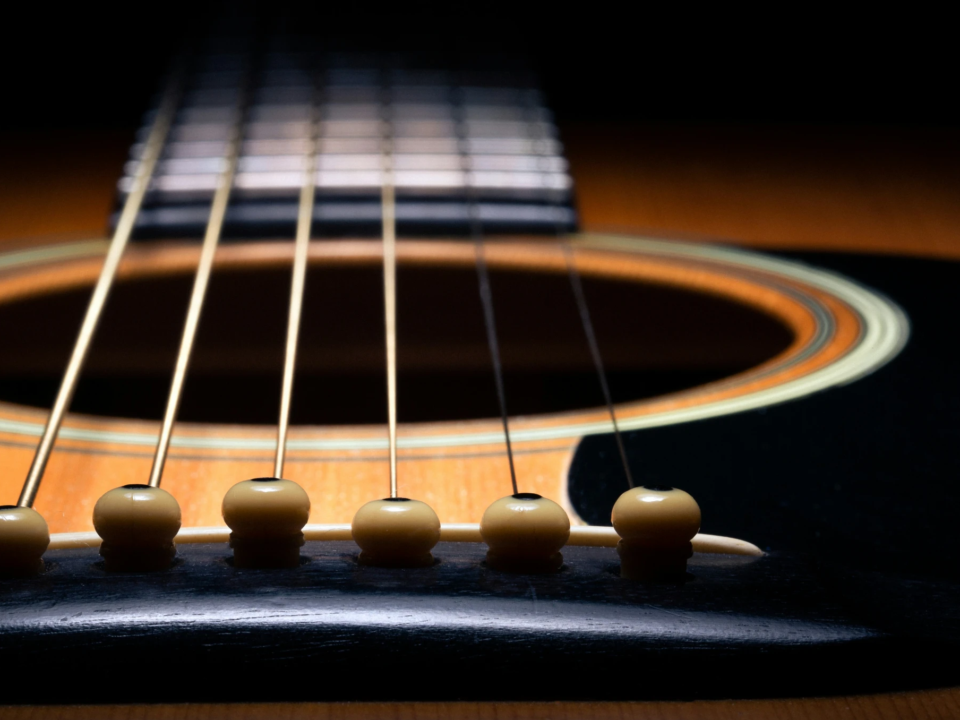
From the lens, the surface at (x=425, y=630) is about 11.2 centimetres away.
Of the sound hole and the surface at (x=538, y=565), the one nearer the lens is the surface at (x=538, y=565).
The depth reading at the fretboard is 23.2 centimetres.
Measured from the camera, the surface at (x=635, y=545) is 11.9 centimetres away.
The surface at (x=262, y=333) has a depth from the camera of 21.4 centimetres.
